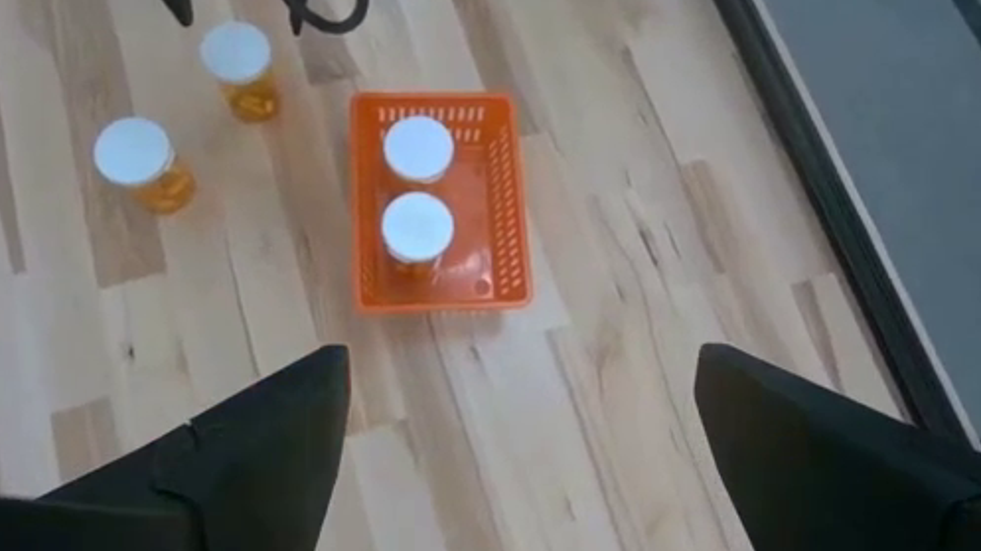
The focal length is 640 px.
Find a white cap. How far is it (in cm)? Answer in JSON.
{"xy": [415, 216], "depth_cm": 40.5}
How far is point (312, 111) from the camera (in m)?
0.49
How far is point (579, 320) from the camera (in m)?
0.47
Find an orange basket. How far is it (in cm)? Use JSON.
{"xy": [482, 275], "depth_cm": 46.8}
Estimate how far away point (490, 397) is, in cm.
44.5
